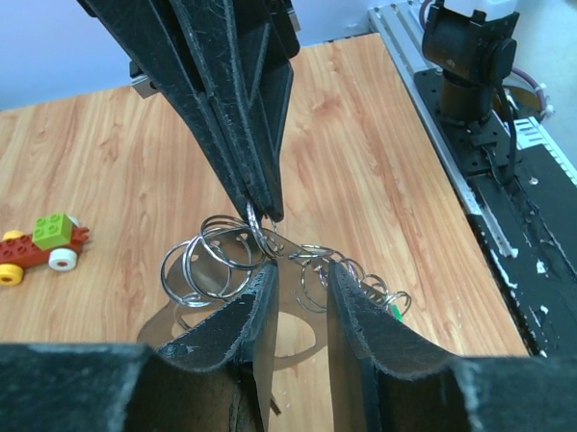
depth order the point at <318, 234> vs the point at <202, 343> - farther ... the point at <318, 234>
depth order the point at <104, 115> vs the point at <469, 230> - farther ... the point at <104, 115>
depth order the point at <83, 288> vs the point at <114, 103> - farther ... the point at <114, 103>
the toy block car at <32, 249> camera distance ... 47.4 cm
